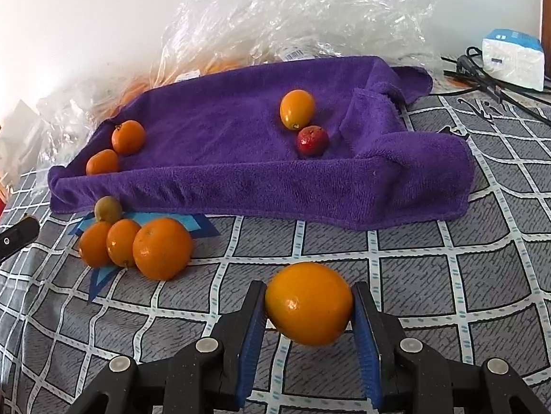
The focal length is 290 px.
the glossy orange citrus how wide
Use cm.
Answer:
3
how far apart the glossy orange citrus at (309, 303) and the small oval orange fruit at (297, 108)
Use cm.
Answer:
18
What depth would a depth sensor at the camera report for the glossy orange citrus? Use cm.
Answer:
10
